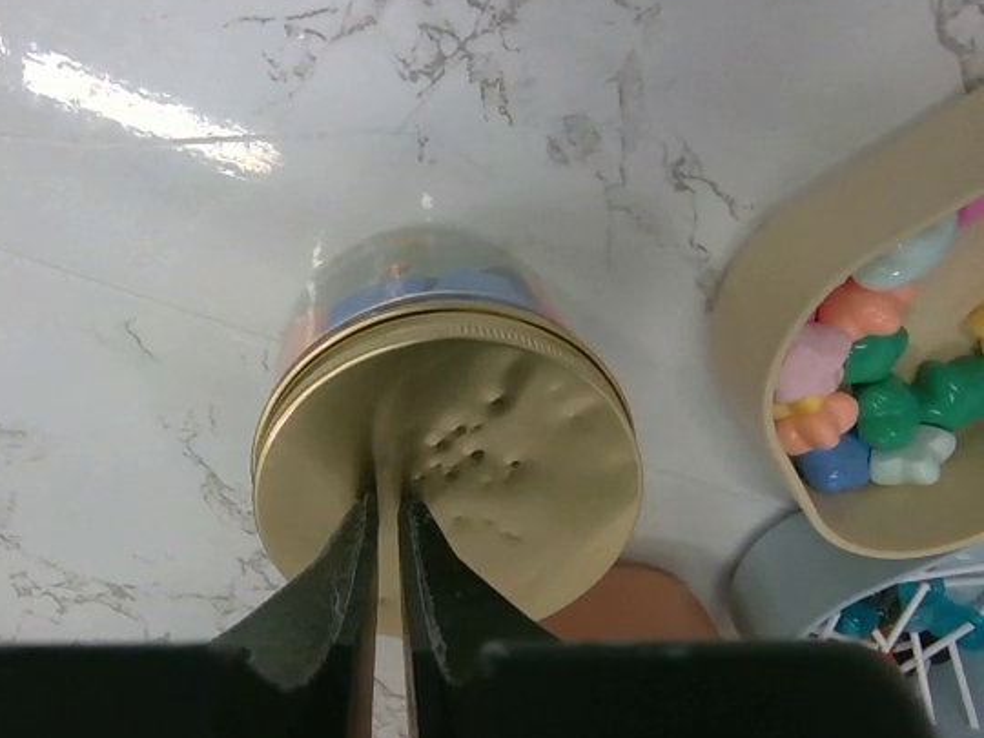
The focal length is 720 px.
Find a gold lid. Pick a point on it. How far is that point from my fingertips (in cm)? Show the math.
Where the fingertips would meet: at (388, 515), depth ≈ 14.9 cm
Gold lid: at (463, 399), depth ≈ 13.8 cm
Ahead = object depth − fingertip depth = 13.8 − 14.9 = -1.1 cm
Right of the fingertips ≈ 1.5 cm
Down from the fingertips ≈ -2.4 cm
Total distance = √(ahead² + right² + down²) = √((-1.1)² + 1.5² + (-2.4)²) = 3.0 cm
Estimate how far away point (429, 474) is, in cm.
14.5
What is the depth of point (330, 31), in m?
0.163
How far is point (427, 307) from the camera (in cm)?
14.1
